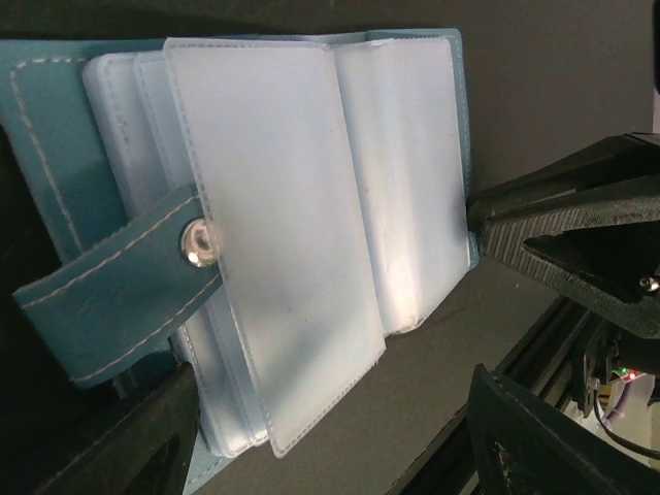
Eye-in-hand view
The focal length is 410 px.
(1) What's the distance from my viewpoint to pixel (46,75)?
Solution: 7.3 cm
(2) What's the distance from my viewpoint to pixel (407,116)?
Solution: 13.6 cm
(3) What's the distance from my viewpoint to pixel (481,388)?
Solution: 9.0 cm
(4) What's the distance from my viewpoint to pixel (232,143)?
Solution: 9.0 cm
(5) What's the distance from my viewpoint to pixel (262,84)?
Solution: 9.4 cm
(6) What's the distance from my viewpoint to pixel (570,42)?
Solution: 27.6 cm
